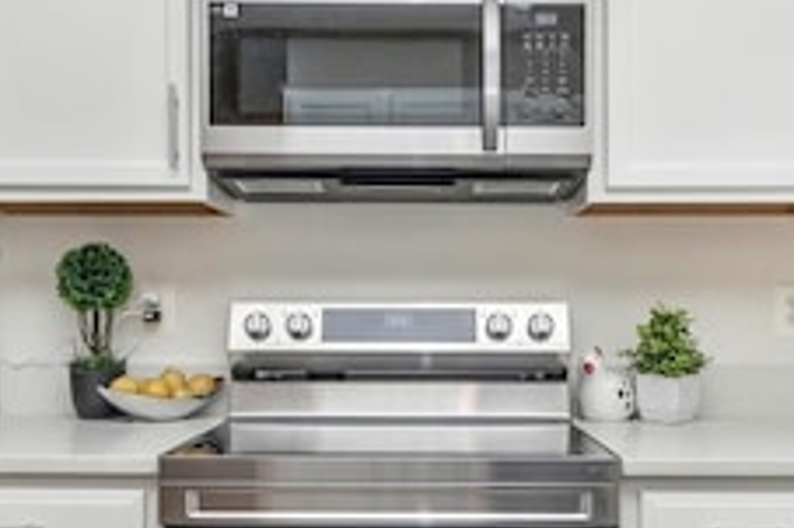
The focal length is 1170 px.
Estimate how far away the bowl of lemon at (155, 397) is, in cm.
253.9
